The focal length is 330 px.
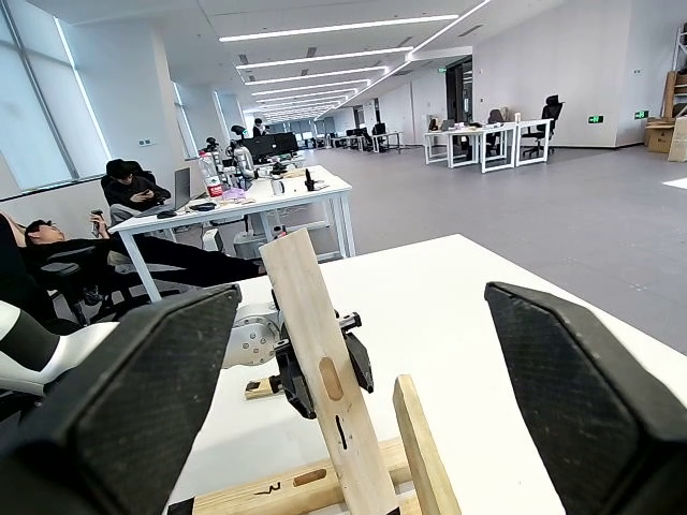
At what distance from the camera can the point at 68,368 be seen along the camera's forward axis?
32.3 centimetres

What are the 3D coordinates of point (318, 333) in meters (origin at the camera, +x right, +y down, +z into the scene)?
(-0.030, 0.046, 0.247)

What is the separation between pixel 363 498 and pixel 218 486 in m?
0.187

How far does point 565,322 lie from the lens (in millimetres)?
66

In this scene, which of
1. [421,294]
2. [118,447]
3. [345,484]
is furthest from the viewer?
[421,294]

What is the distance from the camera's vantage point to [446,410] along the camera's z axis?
0.393 metres

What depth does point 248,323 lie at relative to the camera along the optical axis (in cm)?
34.2

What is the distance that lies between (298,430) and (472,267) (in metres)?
0.514

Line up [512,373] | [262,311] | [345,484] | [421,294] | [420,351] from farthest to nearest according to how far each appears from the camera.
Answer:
[421,294] > [420,351] > [262,311] > [345,484] > [512,373]

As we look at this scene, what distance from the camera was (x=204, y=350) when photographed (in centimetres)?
7.8

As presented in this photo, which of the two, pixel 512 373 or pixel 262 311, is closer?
pixel 512 373

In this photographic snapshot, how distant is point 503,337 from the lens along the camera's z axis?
87mm

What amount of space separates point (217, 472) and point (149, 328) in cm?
38.4

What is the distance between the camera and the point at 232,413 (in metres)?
0.437

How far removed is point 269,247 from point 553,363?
0.668 ft

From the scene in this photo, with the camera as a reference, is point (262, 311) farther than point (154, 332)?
Yes

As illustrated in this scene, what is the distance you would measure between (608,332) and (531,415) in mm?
26

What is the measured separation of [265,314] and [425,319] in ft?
1.063

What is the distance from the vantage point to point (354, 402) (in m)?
0.254

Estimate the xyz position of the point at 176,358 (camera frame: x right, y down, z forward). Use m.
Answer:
(-0.039, 0.018, 0.070)

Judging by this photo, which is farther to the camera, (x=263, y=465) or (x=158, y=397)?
(x=263, y=465)

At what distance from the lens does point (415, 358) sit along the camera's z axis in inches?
19.19

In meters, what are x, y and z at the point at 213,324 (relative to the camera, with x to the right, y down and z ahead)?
(-0.036, 0.013, 0.082)
